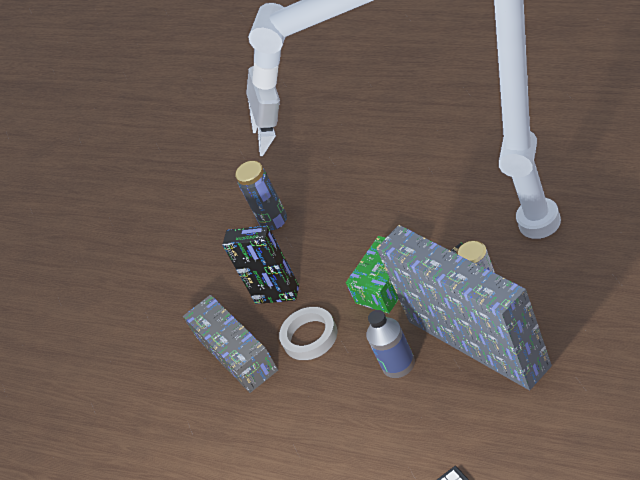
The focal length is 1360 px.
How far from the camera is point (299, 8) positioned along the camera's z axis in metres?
2.274

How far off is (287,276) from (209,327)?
0.177m

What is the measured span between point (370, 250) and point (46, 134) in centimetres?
105.0

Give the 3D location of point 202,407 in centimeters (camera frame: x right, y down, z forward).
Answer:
(-21.6, 30.7, 249.9)

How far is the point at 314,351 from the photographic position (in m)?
2.478

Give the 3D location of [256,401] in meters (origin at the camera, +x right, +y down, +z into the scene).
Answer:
(-0.115, 0.293, 2.467)

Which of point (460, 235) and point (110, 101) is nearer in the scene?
point (460, 235)

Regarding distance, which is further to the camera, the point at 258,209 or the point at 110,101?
the point at 110,101

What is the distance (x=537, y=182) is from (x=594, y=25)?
57.5cm

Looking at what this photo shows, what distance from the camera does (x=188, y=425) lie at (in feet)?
8.140

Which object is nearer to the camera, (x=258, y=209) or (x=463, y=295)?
(x=463, y=295)

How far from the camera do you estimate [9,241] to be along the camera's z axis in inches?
118.30

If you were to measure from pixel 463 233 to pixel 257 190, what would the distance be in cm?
41.3

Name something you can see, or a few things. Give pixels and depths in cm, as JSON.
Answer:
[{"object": "box", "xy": [261, 264], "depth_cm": 253.5}, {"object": "jar", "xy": [261, 195], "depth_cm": 267.8}]

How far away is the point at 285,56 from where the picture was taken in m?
3.129

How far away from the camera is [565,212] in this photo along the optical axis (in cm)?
253.0

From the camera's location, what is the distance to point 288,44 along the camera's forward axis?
315.6 centimetres

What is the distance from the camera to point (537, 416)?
2249 mm
